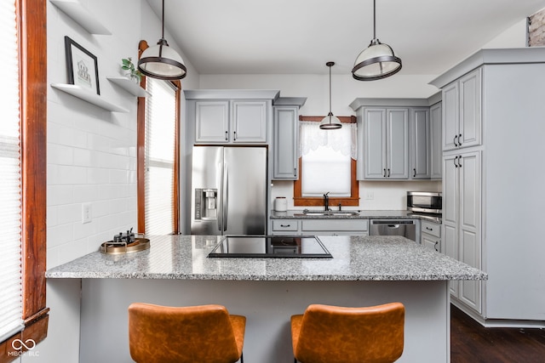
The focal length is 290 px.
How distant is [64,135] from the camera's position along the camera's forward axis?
146 centimetres

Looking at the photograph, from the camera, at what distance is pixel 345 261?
148 cm

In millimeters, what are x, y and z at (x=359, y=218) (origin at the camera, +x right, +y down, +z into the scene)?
(1076, 462, 3525)

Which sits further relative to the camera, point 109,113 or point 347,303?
point 109,113

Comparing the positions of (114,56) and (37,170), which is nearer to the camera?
(37,170)

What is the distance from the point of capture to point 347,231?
3508mm

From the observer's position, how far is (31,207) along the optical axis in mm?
1263

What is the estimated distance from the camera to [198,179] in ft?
10.8

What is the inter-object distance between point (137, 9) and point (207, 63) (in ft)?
5.28

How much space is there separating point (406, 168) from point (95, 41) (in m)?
3.64

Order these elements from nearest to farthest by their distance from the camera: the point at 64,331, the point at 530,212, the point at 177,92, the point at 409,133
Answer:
1. the point at 64,331
2. the point at 530,212
3. the point at 177,92
4. the point at 409,133

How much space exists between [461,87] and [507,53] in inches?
16.7

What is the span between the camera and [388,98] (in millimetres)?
3885

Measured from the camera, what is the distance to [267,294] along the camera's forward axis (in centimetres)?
156

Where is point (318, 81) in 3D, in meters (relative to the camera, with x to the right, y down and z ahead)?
(0.67, -1.47, 4.18)

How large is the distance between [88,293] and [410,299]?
69.0 inches

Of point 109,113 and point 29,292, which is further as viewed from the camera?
point 109,113

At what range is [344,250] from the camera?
1.72m

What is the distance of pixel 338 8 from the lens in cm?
260

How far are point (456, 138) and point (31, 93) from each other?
11.0 feet

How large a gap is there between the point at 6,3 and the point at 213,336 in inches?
62.4

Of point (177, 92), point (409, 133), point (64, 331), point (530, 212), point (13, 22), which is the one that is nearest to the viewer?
point (13, 22)

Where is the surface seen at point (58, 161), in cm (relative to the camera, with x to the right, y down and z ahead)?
(-107, -10, 142)
